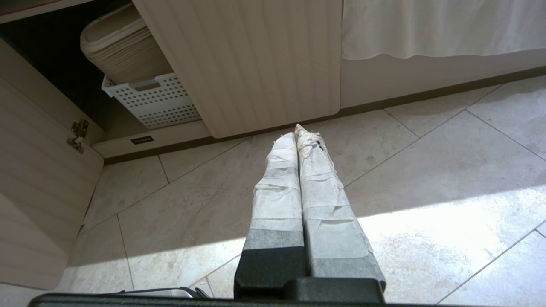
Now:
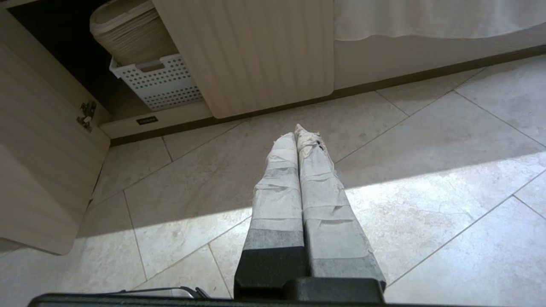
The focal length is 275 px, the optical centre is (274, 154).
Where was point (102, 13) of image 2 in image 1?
[92, 31]
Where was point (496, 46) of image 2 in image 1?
[513, 63]
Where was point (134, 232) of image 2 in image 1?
[127, 261]
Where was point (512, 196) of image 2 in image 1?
[535, 230]
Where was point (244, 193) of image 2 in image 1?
[245, 221]
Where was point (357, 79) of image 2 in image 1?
[365, 97]
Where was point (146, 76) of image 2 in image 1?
[141, 94]
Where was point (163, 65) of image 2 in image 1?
[158, 84]
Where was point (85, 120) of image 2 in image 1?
[76, 141]
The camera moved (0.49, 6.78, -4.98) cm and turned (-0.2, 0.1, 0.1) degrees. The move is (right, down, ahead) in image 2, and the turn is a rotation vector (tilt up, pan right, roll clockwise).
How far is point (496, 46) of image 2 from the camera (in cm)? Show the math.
Same point in image 1: (513, 63)
Lens distortion: small
Without the rotation = (513, 63) rotated by (0.2, -0.1, -0.1) degrees = (512, 62)
Disparity in x = 512 - 496 = 16 px
Pixels from centre = 512 - 274 = 238 px
Depth = (focal length * move right - pixels from centre * move ahead) / disparity = (275 * 0.49 - 238 * (-4.98)) / 16 = (134.75 - (-1185.24)) / 16 = 1319.99 / 16 = 82.5 cm
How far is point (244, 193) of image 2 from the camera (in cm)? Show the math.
Same point in image 1: (245, 221)
Lens distortion: small
Without the rotation = (245, 221) rotated by (0.2, -0.1, -0.1) degrees = (245, 220)
Disparity in y = 220 - 193 = 27 px
Pixels from centre = 220 - 154 = 66 px
Depth = (focal length * move down - pixels from centre * move ahead) / disparity = (275 * 6.78 - 66 * (-4.98)) / 27 = (1864.5 - (-328.68)) / 27 = 2193.18 / 27 = 81.2 cm
